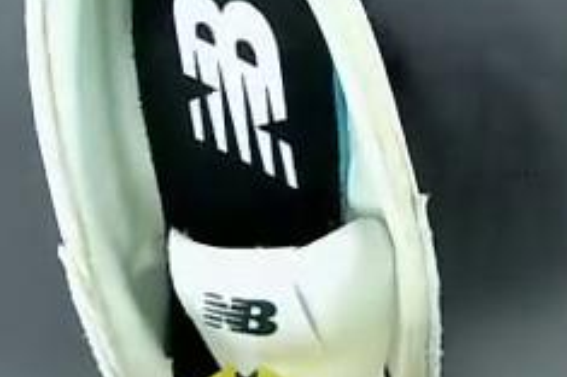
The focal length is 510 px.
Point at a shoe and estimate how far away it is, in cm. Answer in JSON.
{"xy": [242, 206], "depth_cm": 15.1}
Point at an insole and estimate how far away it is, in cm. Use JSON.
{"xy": [237, 78], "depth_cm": 13.5}
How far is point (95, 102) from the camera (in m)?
0.120
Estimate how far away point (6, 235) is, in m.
0.208
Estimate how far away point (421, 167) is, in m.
0.184
